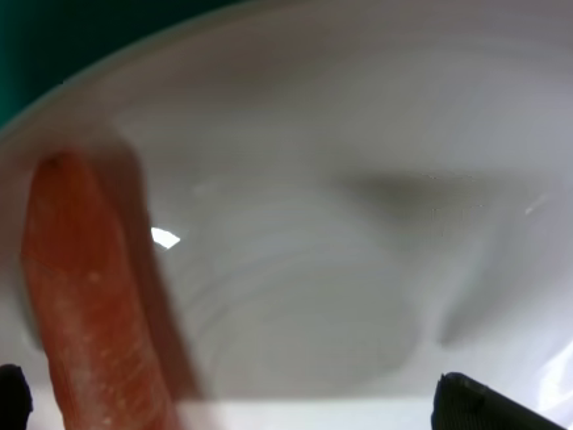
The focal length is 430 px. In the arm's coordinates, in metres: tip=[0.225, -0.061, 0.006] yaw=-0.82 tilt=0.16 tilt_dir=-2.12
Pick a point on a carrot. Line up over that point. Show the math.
Carrot: pixel (109, 389)
Where the gripper would land: (226, 350)
Gap right in the image ≈ -0.023 m
Gap up in the image ≈ 0.009 m (as if seen from straight overhead; perspective puts the point's pixel below the landing spot)
Image right, in the arm's axes = (cos(yaw), sin(yaw)) = (cos(-0.82), sin(-0.82)) = (0.682, -0.731)
Image up, in the arm's axes = (-sin(yaw), cos(yaw)) = (0.731, 0.682)
Move = gap right × image right + gap up × image up = -0.023 × (0.682, -0.731) + 0.009 × (0.731, 0.682) = (-0.009, 0.023) m
Goal = tip + move = (0.225, -0.061) + (-0.009, 0.023) = (0.216, -0.038) m
Distance to move = √((-0.009)² + 0.023²) = 0.025 m
Lined up before moving (within 0.02 m)? 0.025 ≥ 0.02, so no
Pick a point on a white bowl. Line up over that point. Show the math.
White bowl: pixel (393, 146)
Where the gripper would land: (226, 350)
Gap right in the image ≈ 0.030 m
Gap up in the image ≈ 0.053 m
Image right, in the arm's axes = (cos(yaw), sin(yaw)) = (cos(-0.82), sin(-0.82)) = (0.682, -0.731)
Image up, in the arm's axes = (-sin(yaw), cos(yaw)) = (0.731, 0.682)
Move = gap right × image right + gap up × image up = 0.030 × (0.682, -0.731) + 0.053 × (0.731, 0.682) = (0.059, 0.014) m
Goal = tip + move = (0.225, -0.061) + (0.059, 0.014) = (0.284, -0.047) m
Distance to move = √(0.059² + 0.014²) = 0.061 m
Lined up before moving (within 0.02 m)? 0.061 ≥ 0.02, so no
